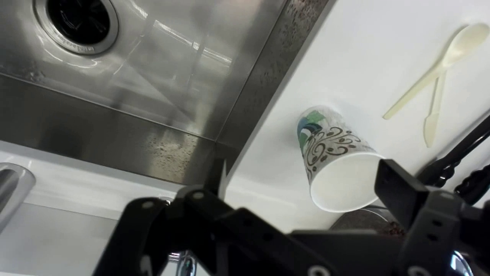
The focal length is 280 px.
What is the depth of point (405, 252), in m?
0.075
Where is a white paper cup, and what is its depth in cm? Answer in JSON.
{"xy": [341, 159], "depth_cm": 26.9}
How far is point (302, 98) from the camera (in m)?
0.356
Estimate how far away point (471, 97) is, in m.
0.378
